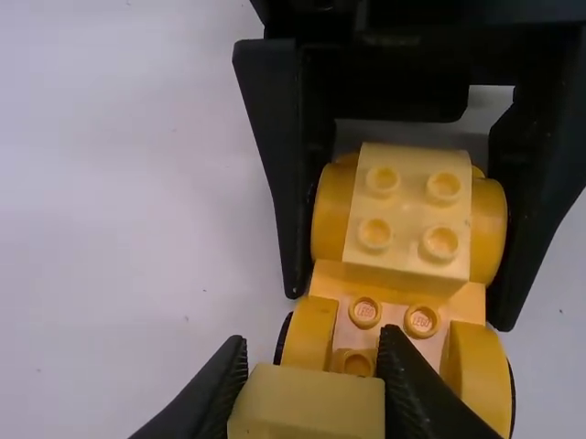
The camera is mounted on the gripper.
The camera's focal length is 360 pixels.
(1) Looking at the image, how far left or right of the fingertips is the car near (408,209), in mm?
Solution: 29 to the right
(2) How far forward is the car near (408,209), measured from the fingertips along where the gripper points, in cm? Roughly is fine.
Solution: 2
